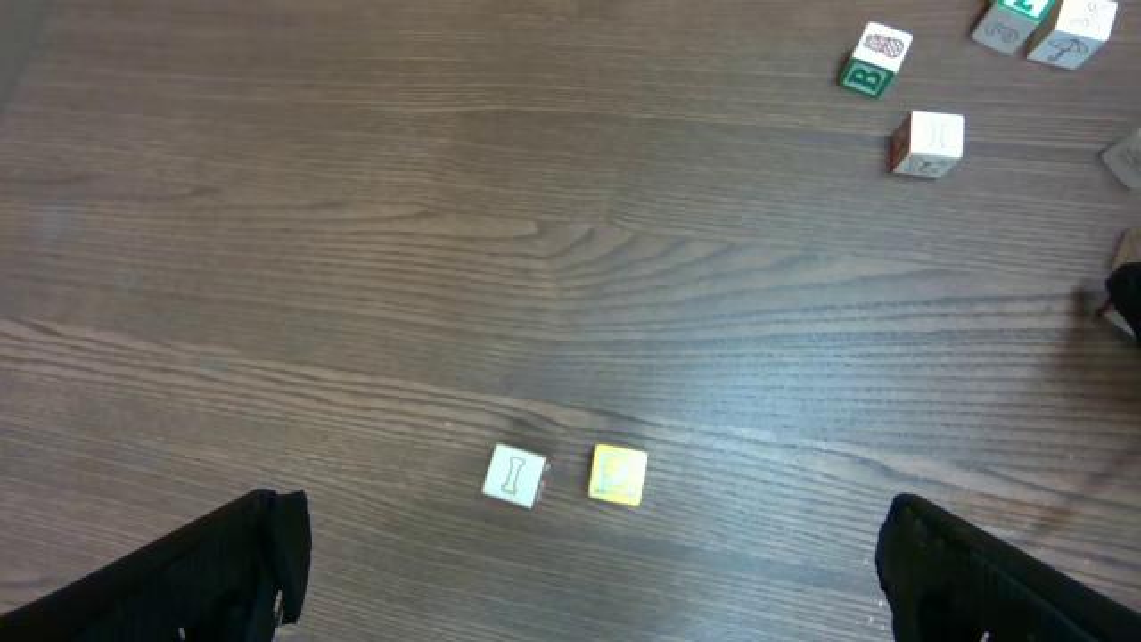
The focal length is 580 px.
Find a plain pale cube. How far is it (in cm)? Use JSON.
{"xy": [929, 134], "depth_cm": 35.4}
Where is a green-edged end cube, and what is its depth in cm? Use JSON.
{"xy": [865, 79], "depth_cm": 38.7}
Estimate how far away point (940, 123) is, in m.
0.354
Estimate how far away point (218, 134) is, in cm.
45.1
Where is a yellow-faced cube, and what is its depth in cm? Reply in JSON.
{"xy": [619, 462], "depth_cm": 32.7}
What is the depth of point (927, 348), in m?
0.353
